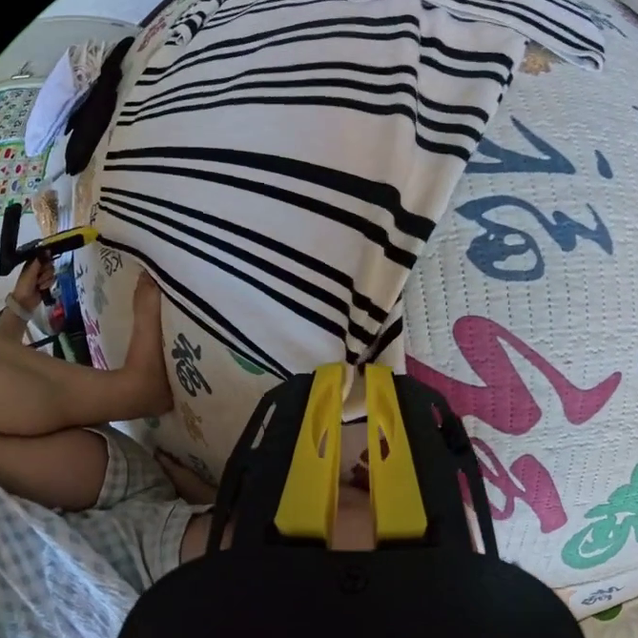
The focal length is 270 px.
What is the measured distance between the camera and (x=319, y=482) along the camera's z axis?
2.48 inches

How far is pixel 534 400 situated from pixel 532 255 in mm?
83

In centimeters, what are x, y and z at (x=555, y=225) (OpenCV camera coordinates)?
(12.1, -5.7, 10.4)

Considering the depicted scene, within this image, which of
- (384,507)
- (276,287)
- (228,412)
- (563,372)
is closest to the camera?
(384,507)

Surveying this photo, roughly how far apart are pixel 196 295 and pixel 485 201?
0.237 metres

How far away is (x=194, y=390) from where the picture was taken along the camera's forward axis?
281 millimetres

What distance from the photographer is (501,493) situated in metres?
0.130

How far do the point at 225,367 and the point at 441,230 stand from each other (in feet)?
0.678

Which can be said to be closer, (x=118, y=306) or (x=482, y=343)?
(x=482, y=343)

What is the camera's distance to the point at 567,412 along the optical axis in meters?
0.107

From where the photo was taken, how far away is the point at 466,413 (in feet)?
0.457

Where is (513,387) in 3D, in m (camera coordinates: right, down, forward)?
(0.111, 0.035, 0.124)

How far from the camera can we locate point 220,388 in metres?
0.251

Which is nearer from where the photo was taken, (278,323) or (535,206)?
(535,206)

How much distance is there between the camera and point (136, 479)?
261 mm

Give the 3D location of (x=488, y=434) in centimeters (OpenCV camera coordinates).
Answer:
(10.4, 6.8, 13.3)

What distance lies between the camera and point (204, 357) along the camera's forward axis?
256 mm

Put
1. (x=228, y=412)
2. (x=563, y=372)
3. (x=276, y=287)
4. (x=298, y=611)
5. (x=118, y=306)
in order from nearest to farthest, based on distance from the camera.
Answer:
(x=298, y=611) < (x=563, y=372) < (x=276, y=287) < (x=228, y=412) < (x=118, y=306)

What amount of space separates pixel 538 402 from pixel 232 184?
0.257 m

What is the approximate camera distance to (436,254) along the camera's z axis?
0.139 m

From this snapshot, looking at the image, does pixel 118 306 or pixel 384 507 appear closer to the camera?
pixel 384 507

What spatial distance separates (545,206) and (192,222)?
0.844 feet

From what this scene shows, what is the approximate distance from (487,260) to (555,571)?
0.284 meters
